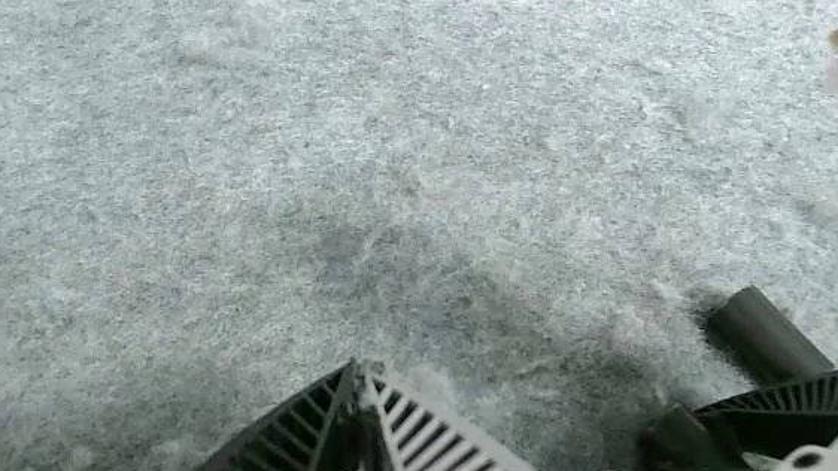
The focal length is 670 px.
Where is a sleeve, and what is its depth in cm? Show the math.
Pixel: (764, 333)
Edges: (744, 367), (789, 322)
Size in the image = √((789 - 744)² + (367 - 322)²) = 64 px
Actual size ≈ 1.9 cm
Depth = focal length × actual size / size in the image = 670 × 1.9 / 64 = 19.9 cm
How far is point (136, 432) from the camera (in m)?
0.18
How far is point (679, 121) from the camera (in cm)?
27.1
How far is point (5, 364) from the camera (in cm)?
18.9
